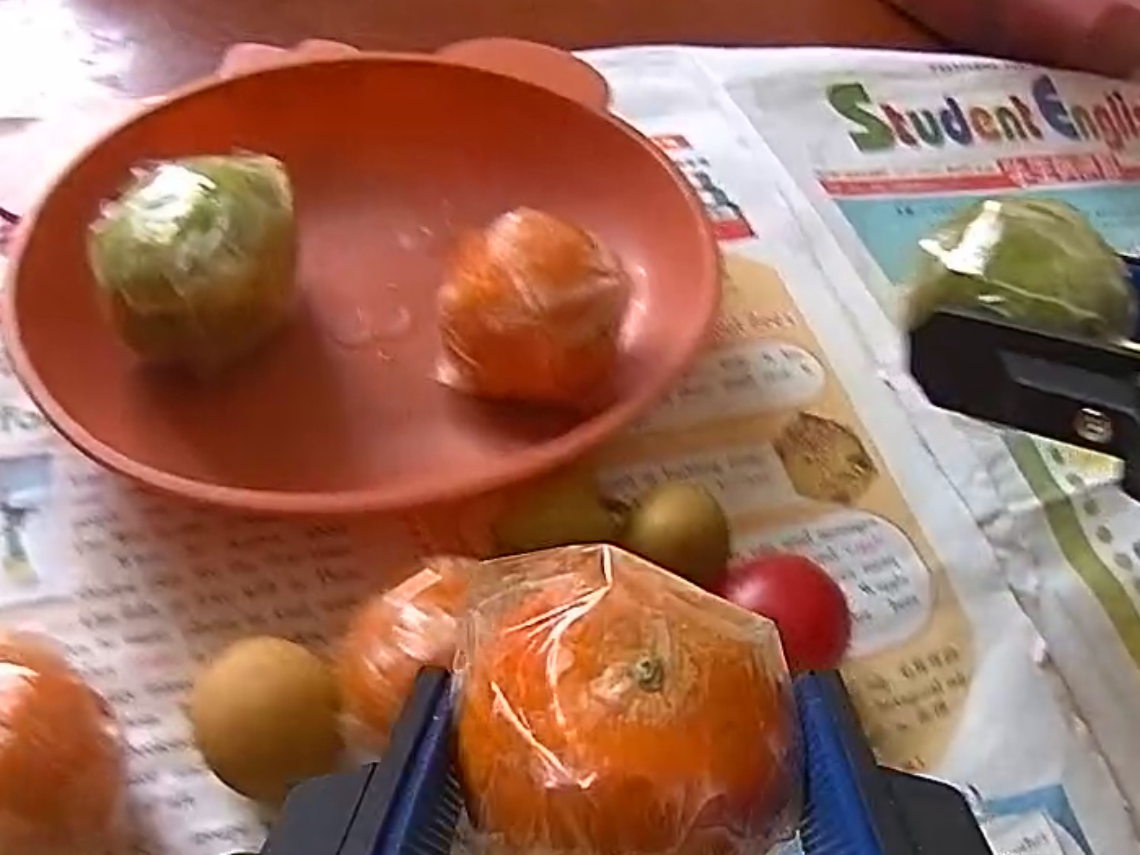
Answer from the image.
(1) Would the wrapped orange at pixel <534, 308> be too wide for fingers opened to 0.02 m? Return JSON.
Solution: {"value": true}
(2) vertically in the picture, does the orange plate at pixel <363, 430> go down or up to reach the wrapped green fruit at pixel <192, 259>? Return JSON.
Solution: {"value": "up"}
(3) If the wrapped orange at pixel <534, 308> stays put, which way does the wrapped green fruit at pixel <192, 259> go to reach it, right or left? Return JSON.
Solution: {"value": "right"}
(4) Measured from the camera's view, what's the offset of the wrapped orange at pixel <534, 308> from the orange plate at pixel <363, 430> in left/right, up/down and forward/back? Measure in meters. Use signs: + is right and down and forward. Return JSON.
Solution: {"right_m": 0.037, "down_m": -0.023, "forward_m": -0.013}
